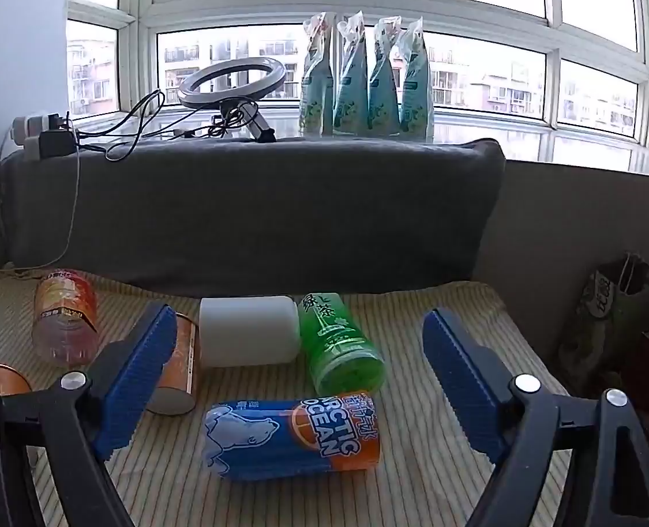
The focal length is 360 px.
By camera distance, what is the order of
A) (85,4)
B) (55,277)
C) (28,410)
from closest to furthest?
(28,410) → (55,277) → (85,4)

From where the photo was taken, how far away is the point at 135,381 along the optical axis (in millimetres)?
83

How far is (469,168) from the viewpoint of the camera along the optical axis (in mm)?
453

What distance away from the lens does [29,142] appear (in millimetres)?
399

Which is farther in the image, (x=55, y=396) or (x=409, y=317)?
(x=409, y=317)

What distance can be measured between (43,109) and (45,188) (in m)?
0.31

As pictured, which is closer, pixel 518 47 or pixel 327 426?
pixel 327 426

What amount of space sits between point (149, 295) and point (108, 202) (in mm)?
148

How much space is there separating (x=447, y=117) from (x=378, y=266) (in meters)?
0.85

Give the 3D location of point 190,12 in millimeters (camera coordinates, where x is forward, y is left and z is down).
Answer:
(909, 444, -830)

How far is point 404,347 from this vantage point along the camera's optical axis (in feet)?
1.25

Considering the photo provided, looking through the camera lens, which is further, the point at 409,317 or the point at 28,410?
the point at 409,317

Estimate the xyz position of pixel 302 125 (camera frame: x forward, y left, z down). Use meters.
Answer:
(0.600, 0.038, -0.245)

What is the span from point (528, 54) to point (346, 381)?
55.74 inches

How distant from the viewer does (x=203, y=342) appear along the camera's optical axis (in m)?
0.31

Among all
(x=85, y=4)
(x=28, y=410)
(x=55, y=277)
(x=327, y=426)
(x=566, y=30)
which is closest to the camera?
(x=28, y=410)

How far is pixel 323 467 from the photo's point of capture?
0.23 metres

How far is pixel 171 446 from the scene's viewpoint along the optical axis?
258mm

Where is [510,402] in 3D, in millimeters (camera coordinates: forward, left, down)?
(73, -45, 35)

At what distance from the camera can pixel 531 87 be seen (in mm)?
1120

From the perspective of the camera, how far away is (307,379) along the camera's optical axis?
1.134ft

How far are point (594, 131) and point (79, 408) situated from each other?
5.863ft

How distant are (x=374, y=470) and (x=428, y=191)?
0.36 m
